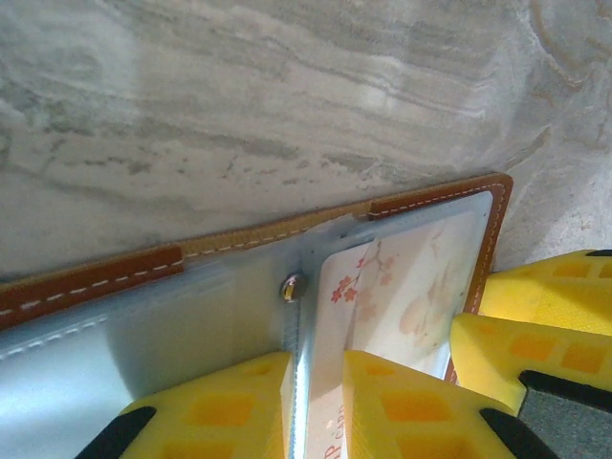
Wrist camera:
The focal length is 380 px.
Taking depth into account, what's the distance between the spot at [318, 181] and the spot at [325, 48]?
2.5 cm.
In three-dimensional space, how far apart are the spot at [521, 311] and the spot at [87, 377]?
13.2 cm.
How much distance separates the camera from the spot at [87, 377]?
6.2 cm.
